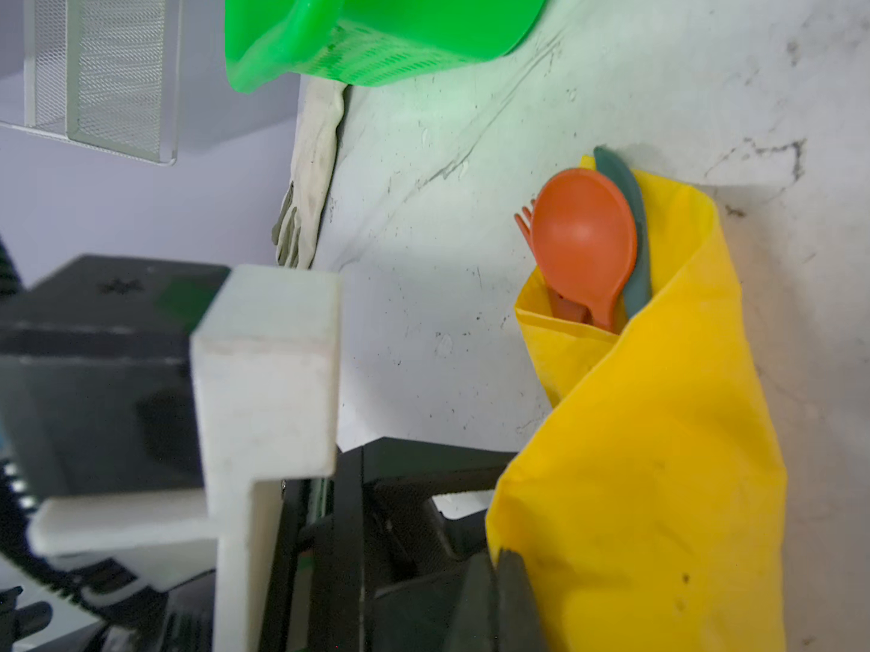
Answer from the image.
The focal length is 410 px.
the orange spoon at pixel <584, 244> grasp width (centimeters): 4.0
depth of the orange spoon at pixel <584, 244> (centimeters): 13.9
